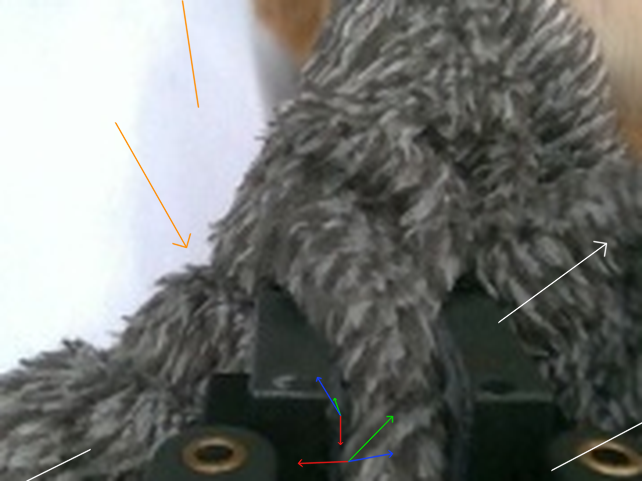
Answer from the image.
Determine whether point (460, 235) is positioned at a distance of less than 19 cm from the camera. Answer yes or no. Yes.
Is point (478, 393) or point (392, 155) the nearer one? Point (478, 393).
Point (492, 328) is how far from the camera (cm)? 8.5 cm.
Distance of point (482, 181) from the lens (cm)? 10.1 cm.
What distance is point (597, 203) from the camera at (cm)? 9.8 cm.
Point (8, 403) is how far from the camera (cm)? 8.6 cm.
